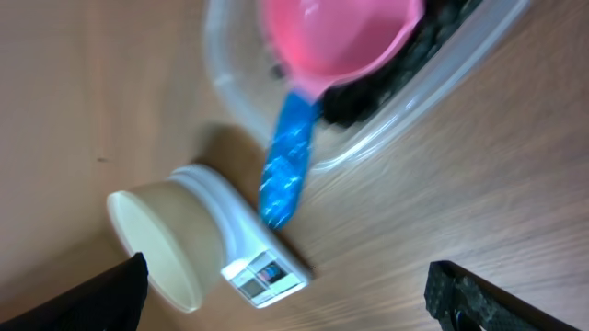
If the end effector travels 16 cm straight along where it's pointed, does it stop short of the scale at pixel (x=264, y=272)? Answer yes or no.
yes
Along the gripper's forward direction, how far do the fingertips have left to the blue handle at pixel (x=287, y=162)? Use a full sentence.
The approach-axis offset between the TCP and the blue handle at pixel (x=287, y=162) is 9.0 cm.
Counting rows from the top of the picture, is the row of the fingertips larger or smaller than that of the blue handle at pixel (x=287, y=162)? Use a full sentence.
The row number is larger for the fingertips.
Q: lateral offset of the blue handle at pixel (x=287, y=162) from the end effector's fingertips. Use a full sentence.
Relative to the jaws, the side-to-side position of the blue handle at pixel (x=287, y=162) is 0.3 cm left.
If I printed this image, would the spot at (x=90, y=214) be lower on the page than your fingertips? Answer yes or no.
No.
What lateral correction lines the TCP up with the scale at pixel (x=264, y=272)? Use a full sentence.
To line the gripper up with the scale at pixel (x=264, y=272), it needs to move 3.5 cm left.
